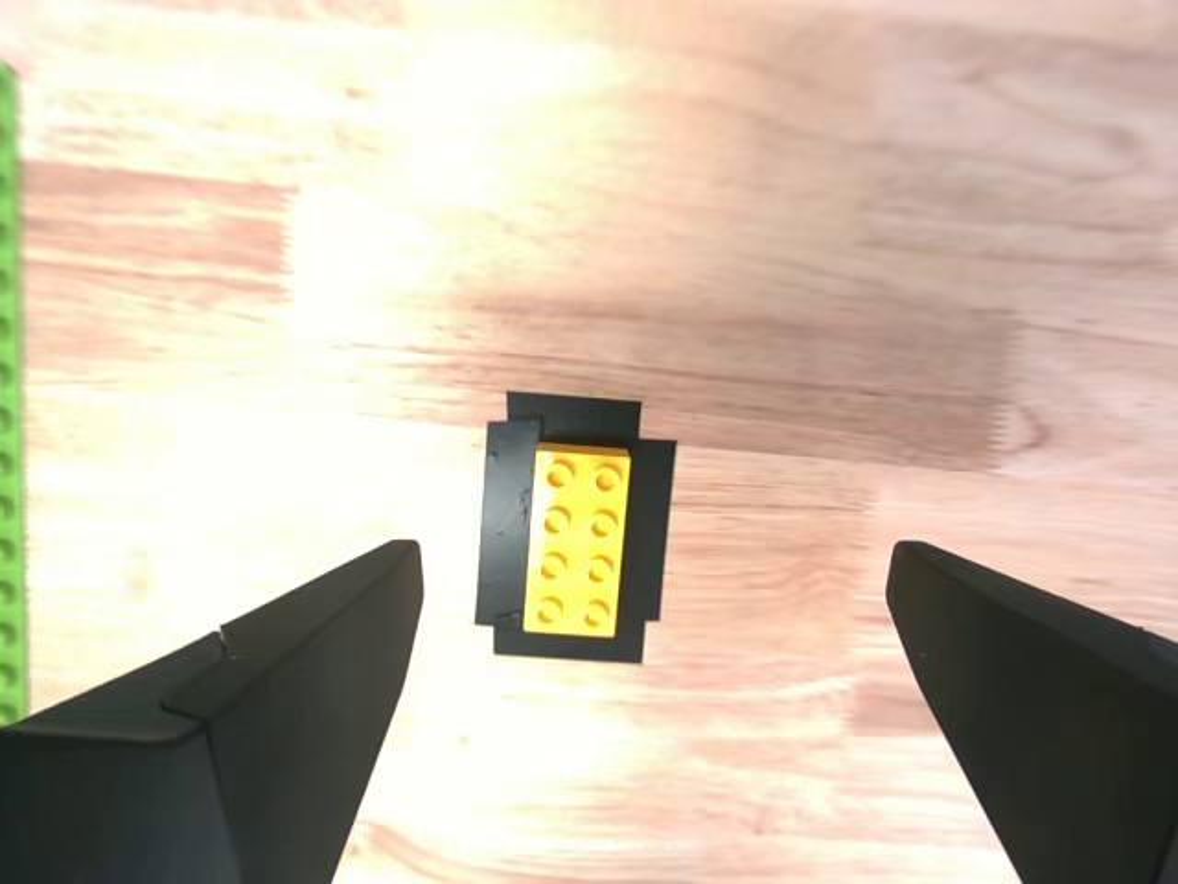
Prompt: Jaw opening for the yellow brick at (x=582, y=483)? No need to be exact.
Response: around 3 centimetres

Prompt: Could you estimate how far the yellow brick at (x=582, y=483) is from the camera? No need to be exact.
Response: around 25 centimetres

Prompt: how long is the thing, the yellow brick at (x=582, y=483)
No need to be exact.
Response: around 7 centimetres

